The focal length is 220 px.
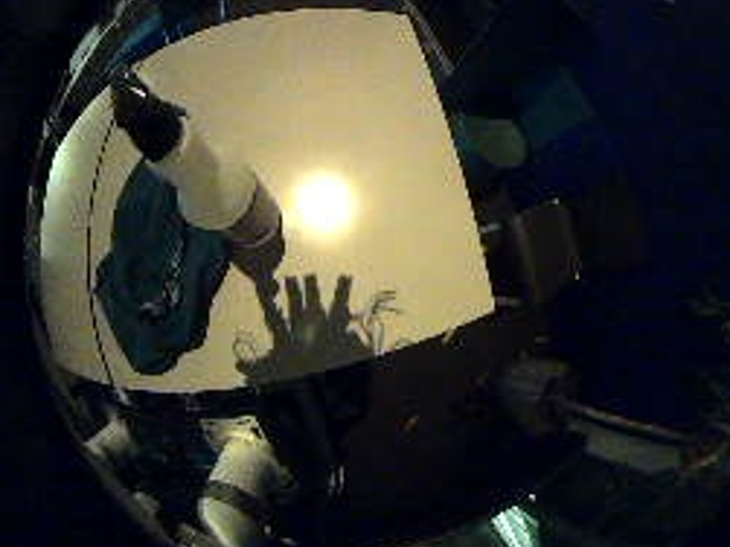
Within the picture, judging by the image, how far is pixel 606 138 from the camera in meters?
0.478

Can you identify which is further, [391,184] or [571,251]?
[571,251]

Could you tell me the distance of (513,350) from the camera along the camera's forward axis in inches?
54.26

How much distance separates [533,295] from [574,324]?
0.903 metres

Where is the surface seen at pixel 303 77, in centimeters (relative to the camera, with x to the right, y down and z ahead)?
(-14.6, -36.8, 32.8)

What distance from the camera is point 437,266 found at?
1.143 feet

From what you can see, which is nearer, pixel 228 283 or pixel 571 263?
pixel 228 283

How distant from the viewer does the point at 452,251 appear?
353mm

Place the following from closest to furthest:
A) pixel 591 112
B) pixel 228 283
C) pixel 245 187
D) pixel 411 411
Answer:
1. pixel 245 187
2. pixel 228 283
3. pixel 591 112
4. pixel 411 411

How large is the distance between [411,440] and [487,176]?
5.551ft

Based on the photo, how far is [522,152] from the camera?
2.856ft

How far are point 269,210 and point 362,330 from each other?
20.7cm

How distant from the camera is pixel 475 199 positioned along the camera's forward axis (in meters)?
1.151

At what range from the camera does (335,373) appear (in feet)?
3.712

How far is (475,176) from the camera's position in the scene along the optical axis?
91.2 cm

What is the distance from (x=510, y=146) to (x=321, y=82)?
1050mm

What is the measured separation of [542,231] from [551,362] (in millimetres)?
991

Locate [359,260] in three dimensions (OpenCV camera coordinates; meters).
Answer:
(-0.009, -0.019, 0.332)

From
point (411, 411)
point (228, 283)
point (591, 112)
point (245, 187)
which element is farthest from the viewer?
point (411, 411)

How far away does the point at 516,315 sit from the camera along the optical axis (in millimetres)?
1391

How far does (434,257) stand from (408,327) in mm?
122

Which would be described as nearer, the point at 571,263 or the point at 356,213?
the point at 356,213

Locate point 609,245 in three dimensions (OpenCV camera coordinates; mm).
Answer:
(1241, -105, 663)
